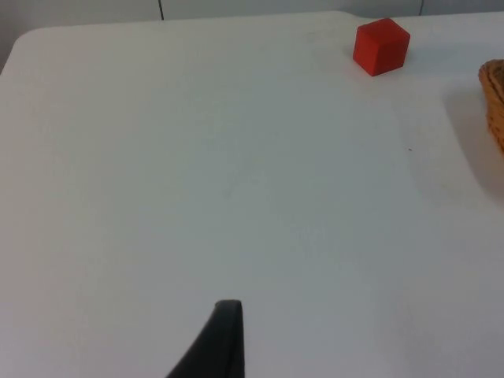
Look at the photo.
Input: Which way should the camera turn, right or left, for the red cube at (382,42) to leave the frame before whatever is at the centre of the current view does?
Output: Left
Input: In a vertically flipped version of this photo, is the basket at (491,74) on the right or left?
Output: Right
